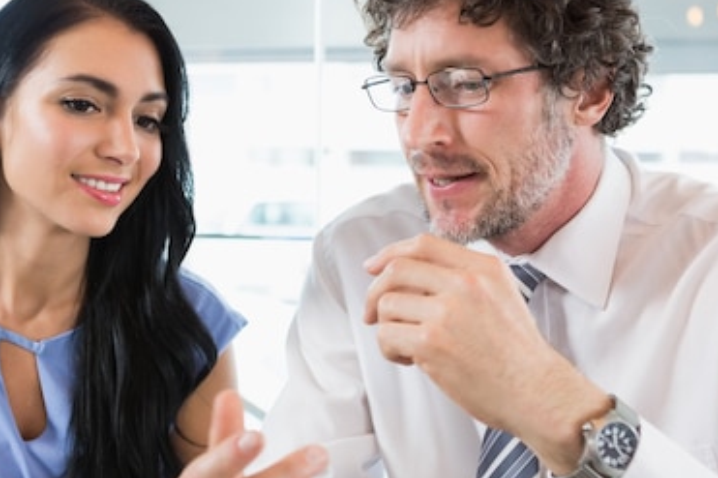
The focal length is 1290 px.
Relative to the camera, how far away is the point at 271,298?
11.0 ft

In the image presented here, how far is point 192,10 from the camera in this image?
3.39m

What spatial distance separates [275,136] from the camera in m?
3.34

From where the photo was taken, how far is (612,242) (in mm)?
1653

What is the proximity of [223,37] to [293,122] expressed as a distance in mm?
295

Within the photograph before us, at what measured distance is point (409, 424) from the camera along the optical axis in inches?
68.1

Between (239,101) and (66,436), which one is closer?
(66,436)

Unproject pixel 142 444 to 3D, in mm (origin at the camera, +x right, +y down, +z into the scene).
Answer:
(-311, 294, 1826)

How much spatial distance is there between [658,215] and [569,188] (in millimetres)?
120

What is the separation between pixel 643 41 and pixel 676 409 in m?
0.69

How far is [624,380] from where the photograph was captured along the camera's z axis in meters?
1.61

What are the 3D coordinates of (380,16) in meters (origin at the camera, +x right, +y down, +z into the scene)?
(0.03, -0.32, 1.89)

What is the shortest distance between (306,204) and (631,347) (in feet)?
5.96

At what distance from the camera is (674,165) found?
3.17 m

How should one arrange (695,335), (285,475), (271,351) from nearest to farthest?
(285,475) → (695,335) → (271,351)

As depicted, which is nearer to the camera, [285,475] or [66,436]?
[285,475]

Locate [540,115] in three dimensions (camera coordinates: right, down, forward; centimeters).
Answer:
(24, -16, 172)

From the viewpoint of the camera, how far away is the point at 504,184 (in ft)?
5.41

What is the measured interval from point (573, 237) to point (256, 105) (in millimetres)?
1835

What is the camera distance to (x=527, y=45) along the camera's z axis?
1.71 m

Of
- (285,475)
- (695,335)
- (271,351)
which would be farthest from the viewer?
(271,351)

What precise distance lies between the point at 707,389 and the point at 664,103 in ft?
5.58

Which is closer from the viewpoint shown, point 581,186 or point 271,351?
point 581,186
